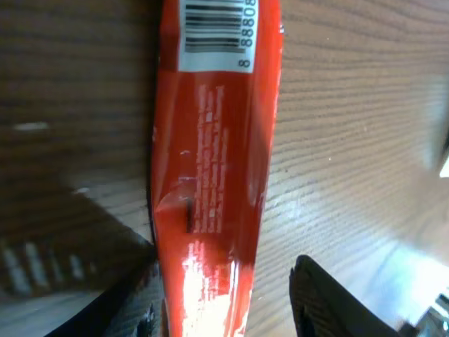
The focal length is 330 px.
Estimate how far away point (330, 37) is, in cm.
11.3
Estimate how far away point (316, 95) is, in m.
0.119
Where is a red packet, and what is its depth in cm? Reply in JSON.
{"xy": [221, 33], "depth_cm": 6.6}
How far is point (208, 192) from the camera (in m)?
0.075
